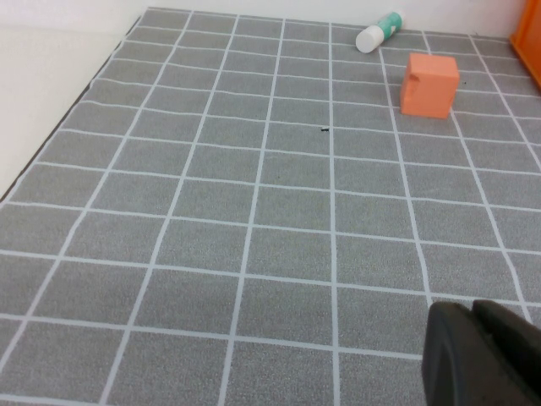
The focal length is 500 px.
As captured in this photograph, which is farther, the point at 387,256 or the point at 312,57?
the point at 312,57

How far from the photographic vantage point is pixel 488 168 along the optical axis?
364 millimetres

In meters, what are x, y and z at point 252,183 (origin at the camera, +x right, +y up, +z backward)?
(-0.013, 0.015, -0.342)

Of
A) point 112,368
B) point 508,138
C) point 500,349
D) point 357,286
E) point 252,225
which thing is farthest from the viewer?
point 508,138

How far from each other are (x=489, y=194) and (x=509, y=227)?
0.109 ft

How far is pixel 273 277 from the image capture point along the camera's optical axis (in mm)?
278

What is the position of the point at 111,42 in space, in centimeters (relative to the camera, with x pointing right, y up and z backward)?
(-17.6, 17.8, -55.9)

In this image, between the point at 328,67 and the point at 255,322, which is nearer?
the point at 255,322

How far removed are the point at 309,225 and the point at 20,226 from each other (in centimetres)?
17.1

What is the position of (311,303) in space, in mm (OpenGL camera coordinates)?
(21, -52, -265)

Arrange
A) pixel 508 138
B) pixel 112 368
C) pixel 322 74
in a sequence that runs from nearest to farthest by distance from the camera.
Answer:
pixel 112 368
pixel 508 138
pixel 322 74

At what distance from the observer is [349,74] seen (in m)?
0.472

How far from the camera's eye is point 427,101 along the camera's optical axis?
1.339 ft

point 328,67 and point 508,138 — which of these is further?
point 328,67

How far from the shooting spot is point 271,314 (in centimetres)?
25.9

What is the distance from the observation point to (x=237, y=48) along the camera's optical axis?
505 millimetres

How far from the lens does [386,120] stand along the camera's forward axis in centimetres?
41.1

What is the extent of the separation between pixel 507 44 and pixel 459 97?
5.81 inches

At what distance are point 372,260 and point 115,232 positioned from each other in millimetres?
151

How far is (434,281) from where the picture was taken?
28.0 cm

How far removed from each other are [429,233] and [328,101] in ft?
0.554

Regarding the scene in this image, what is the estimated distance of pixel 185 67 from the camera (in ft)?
1.538

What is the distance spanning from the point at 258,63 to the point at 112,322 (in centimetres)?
30.9
